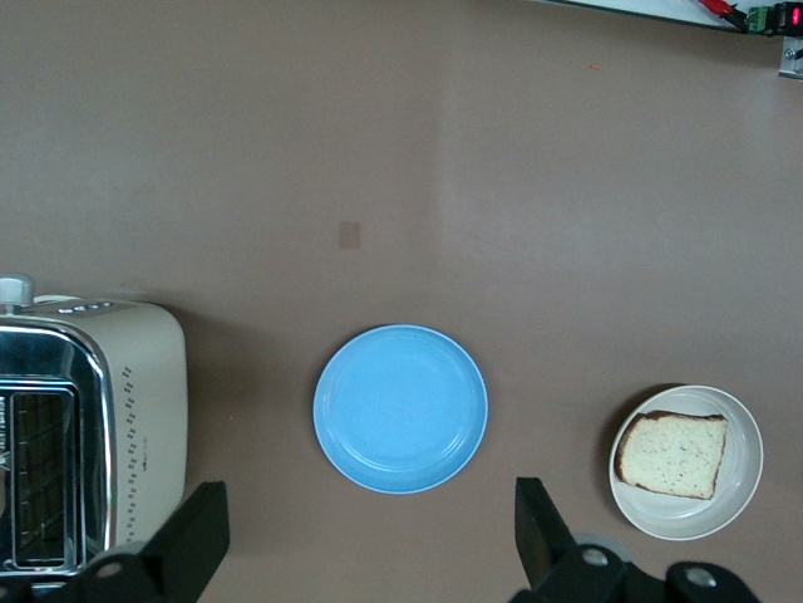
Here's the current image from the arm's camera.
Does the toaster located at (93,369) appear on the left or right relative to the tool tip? For the toaster located at (93,369), it's left.
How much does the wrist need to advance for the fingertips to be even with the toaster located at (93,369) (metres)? Estimated 0.202 m.
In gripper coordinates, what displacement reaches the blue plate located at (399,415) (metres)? Shift 0.003 m to the right, 0.099 m down and 0.397 m forward.
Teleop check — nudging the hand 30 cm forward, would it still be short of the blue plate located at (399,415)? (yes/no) yes
